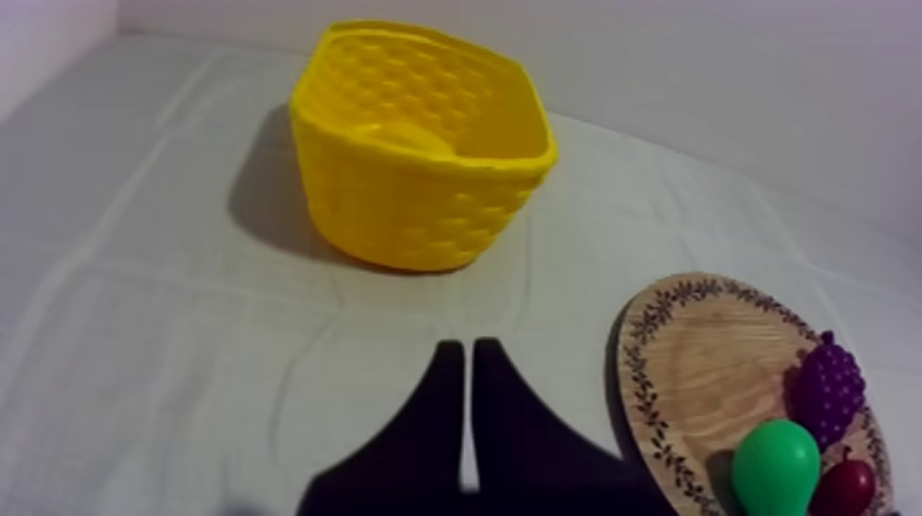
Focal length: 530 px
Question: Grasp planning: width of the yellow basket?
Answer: 171 mm

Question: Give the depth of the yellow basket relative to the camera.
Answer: 331 mm

